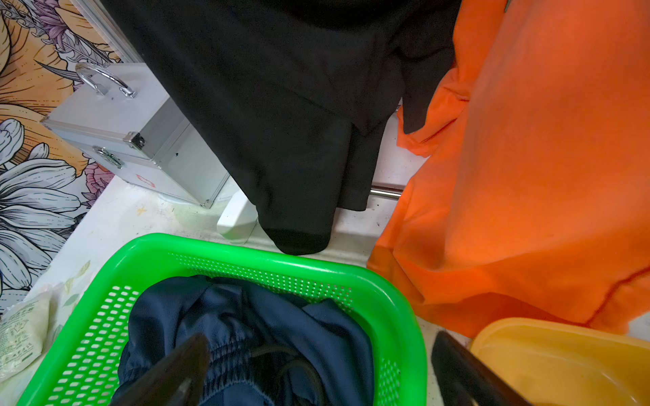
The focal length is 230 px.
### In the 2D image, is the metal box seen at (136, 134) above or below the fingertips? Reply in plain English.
The metal box seen at (136, 134) appears above the fingertips in the 2D image.

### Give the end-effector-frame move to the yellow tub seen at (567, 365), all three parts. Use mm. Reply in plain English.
Approximately 237 millimeters to the right, 131 millimeters down and 73 millimeters forward.

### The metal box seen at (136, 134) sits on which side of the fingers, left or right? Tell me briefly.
Left!

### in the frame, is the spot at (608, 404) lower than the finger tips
Yes.

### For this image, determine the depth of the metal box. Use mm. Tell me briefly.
Depth: 292 millimeters.

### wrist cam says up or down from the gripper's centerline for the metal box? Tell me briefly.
Up, as the camera sees it.

